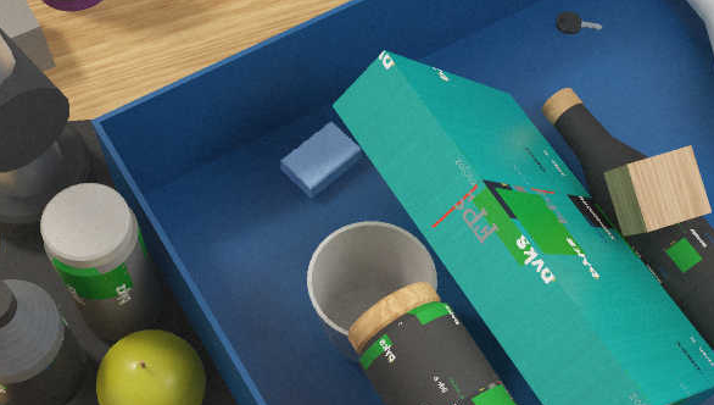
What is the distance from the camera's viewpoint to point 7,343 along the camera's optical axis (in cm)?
64.9

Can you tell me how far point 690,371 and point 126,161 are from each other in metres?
0.427

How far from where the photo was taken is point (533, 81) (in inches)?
35.28

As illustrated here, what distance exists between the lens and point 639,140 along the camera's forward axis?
2.857 ft

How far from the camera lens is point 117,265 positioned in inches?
26.49

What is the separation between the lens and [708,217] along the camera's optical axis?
2.750ft

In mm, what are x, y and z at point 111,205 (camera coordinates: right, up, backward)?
(-156, -2, -671)

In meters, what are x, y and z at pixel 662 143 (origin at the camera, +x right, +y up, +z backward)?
(0.256, 0.050, -0.870)

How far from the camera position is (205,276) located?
80.1 cm

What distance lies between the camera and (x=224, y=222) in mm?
824

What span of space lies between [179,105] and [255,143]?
0.108 metres

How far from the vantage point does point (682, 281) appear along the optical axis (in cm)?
75.7

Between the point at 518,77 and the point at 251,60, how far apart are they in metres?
0.252

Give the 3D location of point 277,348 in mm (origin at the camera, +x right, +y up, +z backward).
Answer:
(-59, -108, -775)

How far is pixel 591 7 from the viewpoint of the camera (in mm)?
936
